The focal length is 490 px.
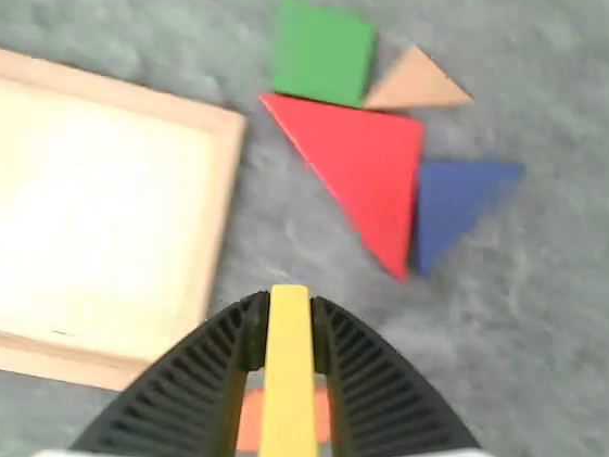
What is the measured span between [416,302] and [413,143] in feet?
0.230

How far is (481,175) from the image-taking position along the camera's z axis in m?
0.211

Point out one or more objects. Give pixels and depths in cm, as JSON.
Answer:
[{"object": "tan triangle", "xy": [414, 81], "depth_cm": 20.7}, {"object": "green square", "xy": [324, 52], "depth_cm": 20.0}, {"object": "dark blue triangle", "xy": [457, 194], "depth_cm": 21.1}, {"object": "red triangle", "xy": [365, 167], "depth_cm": 20.6}]

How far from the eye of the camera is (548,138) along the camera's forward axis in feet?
0.718

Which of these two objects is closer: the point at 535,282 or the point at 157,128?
the point at 157,128

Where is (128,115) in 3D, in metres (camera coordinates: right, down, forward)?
(-0.072, -0.046, 0.202)

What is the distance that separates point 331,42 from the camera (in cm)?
20.0

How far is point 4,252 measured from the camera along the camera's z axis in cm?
20.2

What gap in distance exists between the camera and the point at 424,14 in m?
0.210

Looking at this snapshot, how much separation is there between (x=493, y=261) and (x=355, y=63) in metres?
0.106

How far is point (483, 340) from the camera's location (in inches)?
8.88

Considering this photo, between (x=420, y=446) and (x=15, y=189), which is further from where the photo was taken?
(x=15, y=189)

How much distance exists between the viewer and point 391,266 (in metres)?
0.212

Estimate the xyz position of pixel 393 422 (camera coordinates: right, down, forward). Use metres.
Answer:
(0.015, 0.034, 0.086)

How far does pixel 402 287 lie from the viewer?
220 mm

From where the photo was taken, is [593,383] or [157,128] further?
[593,383]

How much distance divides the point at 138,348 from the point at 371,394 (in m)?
0.145

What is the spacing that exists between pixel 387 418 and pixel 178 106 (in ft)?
0.518
